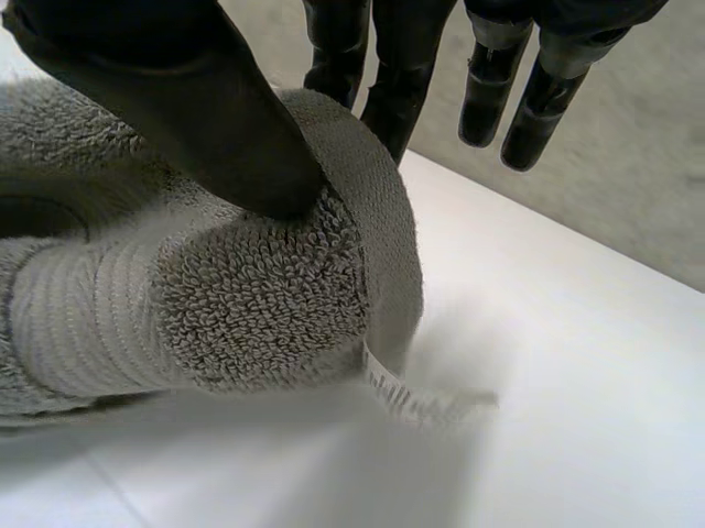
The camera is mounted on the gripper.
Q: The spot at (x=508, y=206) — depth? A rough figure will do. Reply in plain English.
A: The spot at (x=508, y=206) has a depth from the camera of 55 cm.
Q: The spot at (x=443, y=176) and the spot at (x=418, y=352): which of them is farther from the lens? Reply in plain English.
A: Between the spot at (x=418, y=352) and the spot at (x=443, y=176), the one that lies farther from the camera is the spot at (x=443, y=176).
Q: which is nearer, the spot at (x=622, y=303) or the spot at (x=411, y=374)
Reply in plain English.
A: Comparing how far the spot at (x=622, y=303) and the spot at (x=411, y=374) are from the camera, the nearer is the spot at (x=411, y=374).
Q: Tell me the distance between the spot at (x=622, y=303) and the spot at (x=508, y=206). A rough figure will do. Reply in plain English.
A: The actual distance between the spot at (x=622, y=303) and the spot at (x=508, y=206) is close to 17 cm.
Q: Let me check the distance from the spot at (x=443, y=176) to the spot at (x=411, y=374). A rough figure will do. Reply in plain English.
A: In the real scene, the spot at (x=443, y=176) and the spot at (x=411, y=374) are separated by 33 cm, point to point.
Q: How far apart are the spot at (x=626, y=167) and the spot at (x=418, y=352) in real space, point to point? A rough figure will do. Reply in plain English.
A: As the crow flies, the spot at (x=626, y=167) to the spot at (x=418, y=352) is 36 cm.
